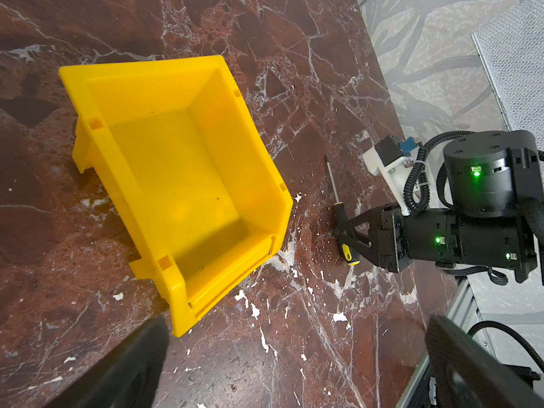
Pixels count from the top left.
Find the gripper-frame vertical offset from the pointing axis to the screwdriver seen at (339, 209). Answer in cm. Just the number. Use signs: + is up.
-12.6

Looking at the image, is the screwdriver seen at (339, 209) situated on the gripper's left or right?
right

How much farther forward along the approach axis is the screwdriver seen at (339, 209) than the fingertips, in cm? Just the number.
27.2

